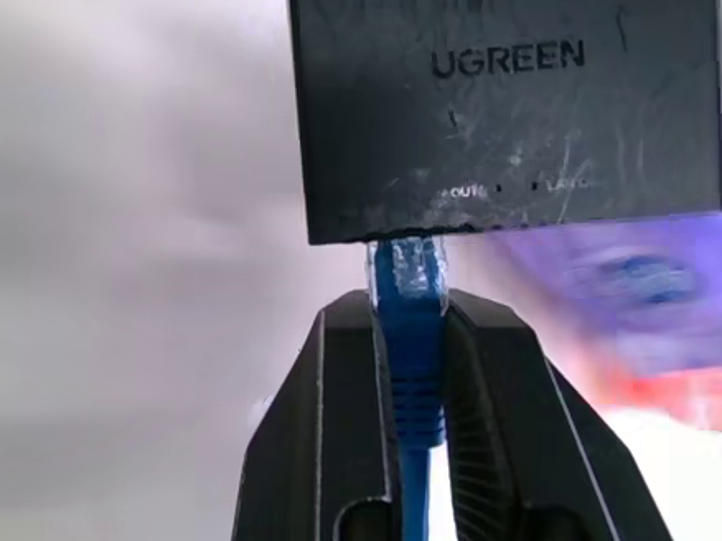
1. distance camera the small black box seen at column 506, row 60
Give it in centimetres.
approx. 7.7 centimetres
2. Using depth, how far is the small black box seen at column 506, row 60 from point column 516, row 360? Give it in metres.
approx. 0.034 metres
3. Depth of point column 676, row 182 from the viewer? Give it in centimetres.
approx. 7.7 centimetres
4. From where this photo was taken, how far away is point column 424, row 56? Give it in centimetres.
approx. 7.6 centimetres
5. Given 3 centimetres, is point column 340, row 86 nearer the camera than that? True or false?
false
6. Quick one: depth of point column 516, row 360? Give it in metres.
approx. 0.074 metres
